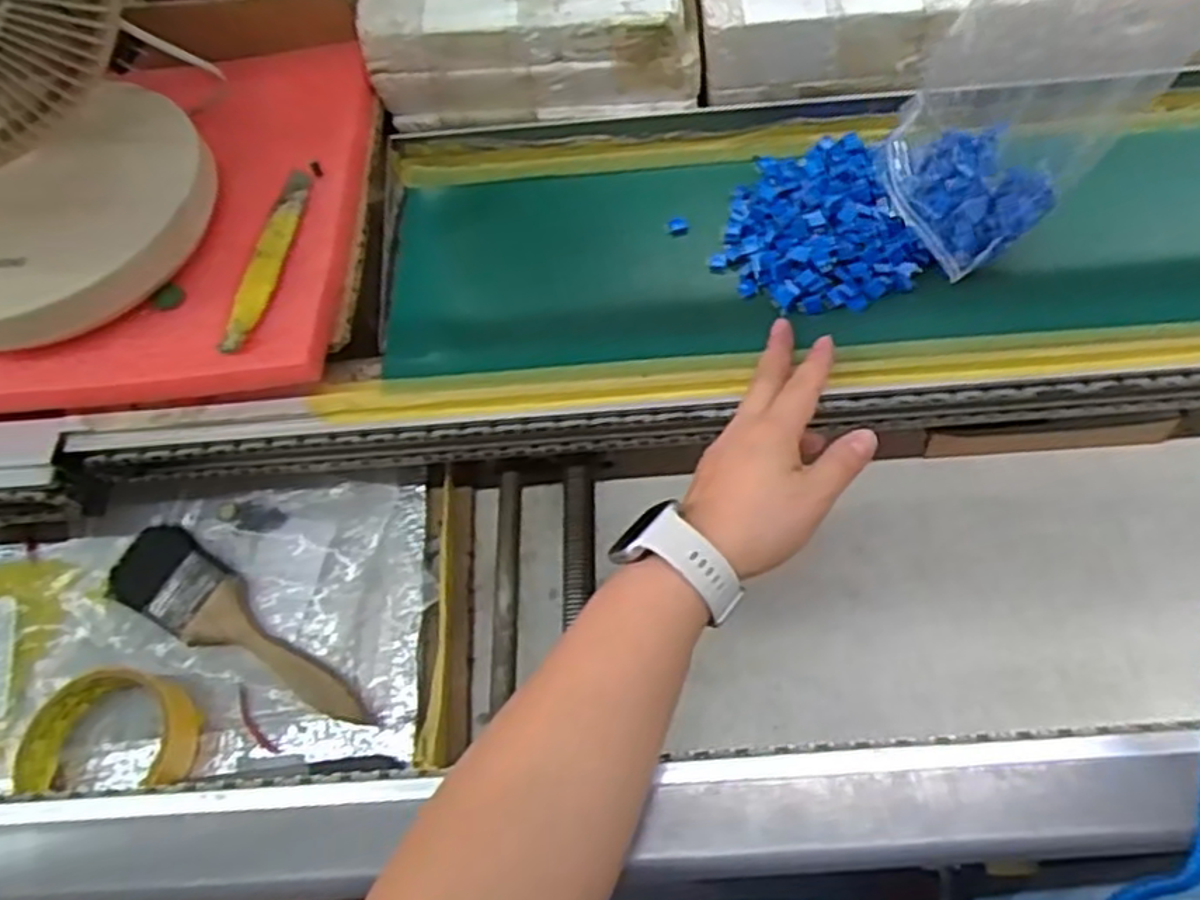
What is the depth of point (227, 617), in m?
0.525
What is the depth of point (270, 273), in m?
0.518
